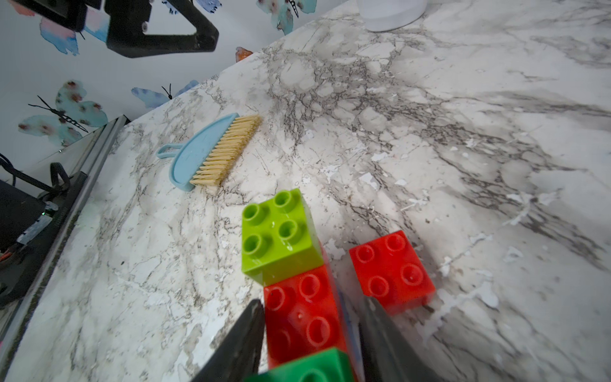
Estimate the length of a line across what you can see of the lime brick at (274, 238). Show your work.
True size ≈ 3.4 cm
Opposite edges: (261, 203), (289, 277)
Apparent size = sqrt((289 - 261)^2 + (277 - 203)^2) = 79 px
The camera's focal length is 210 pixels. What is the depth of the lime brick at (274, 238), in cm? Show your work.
Depth = focal length * true size / apparent size = 210 * 3.4 / 79 = 9.0 cm
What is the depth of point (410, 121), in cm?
19.3
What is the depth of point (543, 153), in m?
0.137
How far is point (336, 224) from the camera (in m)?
0.154
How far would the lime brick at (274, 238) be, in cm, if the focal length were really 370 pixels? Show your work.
Depth = focal length * true size / apparent size = 370 * 3.4 / 79 = 15.9 cm
